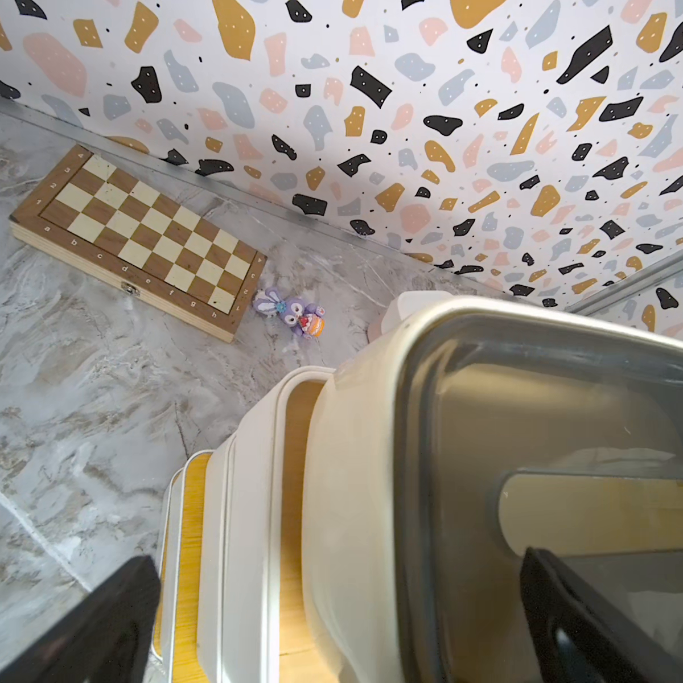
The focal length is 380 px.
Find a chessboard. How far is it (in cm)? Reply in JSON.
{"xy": [92, 217], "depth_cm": 41.3}
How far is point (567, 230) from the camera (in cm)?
67.5
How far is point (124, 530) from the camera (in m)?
0.36
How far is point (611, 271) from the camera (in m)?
0.78
